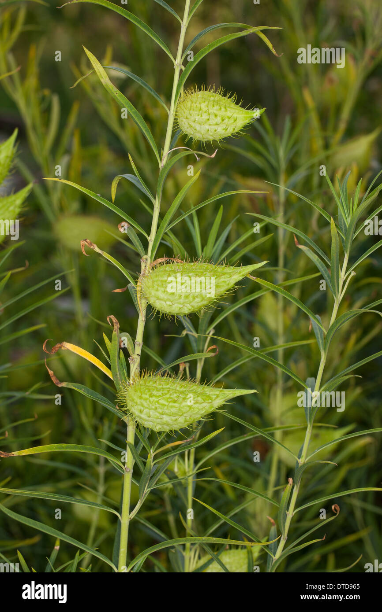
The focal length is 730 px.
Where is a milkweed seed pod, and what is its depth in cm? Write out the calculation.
Position in the image: (172, 401)
Opposite edges: (118, 402), (254, 392)
Apparent size = √((254 - 118)² + (402 - 392)²) = 136 px
Real size ≈ 6.5 cm
Depth = focal length × real size / apparent size = 730 × 6.5 / 136 = 34.9 cm
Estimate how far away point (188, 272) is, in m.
0.35
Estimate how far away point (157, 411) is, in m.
0.35
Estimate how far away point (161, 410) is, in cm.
34.5
